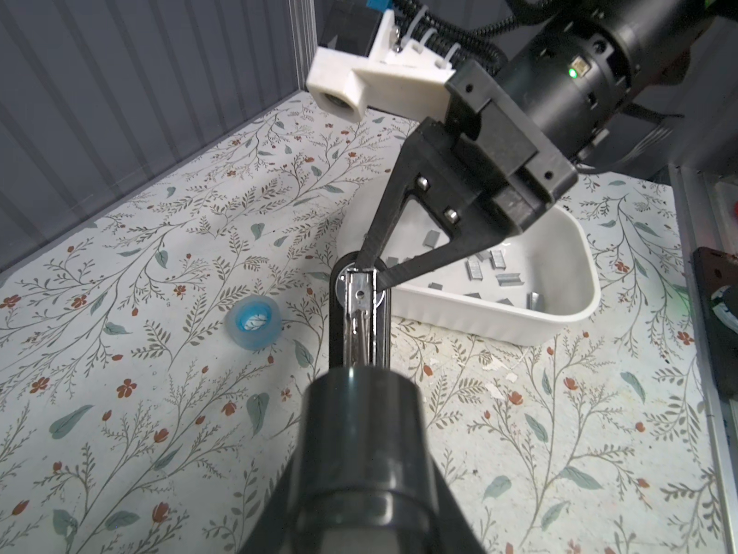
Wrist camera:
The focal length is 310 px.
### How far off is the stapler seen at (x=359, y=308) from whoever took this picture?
The depth is 165 mm.

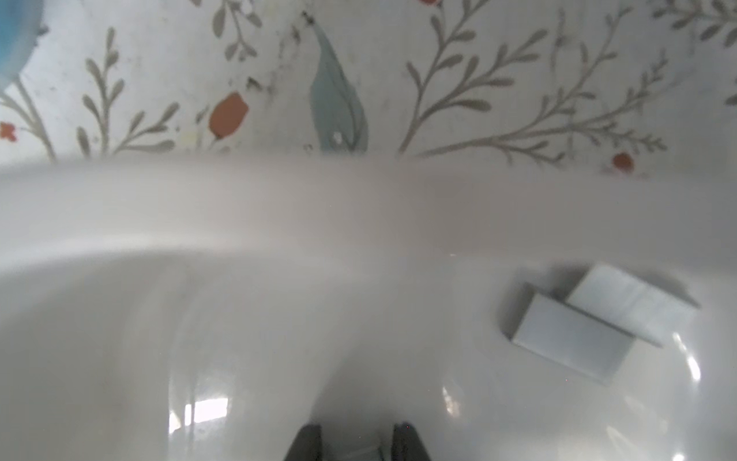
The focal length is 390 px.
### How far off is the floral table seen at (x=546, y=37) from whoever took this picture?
The depth is 87 mm.

